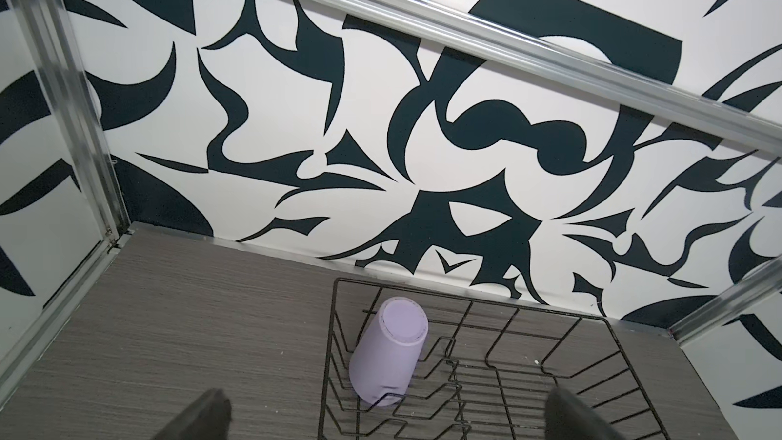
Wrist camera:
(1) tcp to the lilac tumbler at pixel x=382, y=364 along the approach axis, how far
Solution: Around 0.206 m forward.
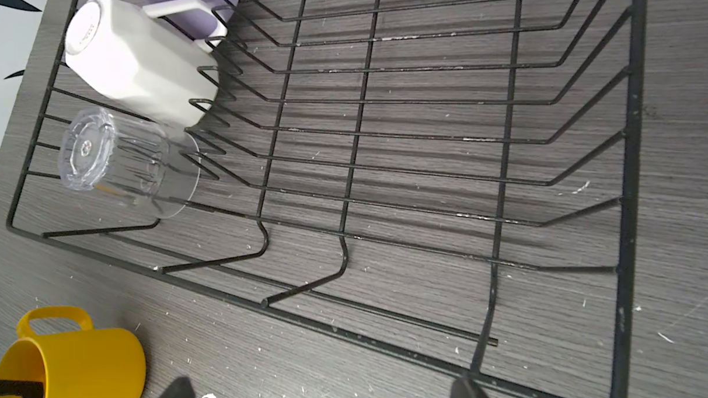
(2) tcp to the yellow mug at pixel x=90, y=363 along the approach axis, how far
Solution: Around 0.163 m forward.
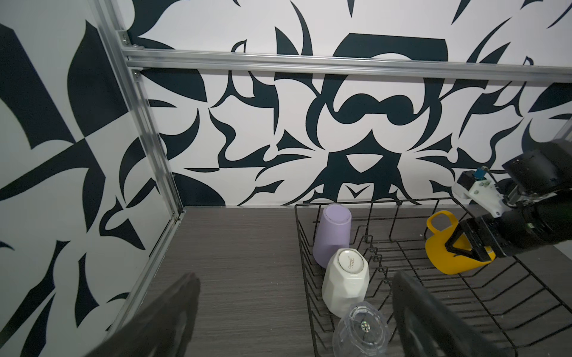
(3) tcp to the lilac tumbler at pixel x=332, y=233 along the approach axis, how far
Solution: Around 0.254 m forward.
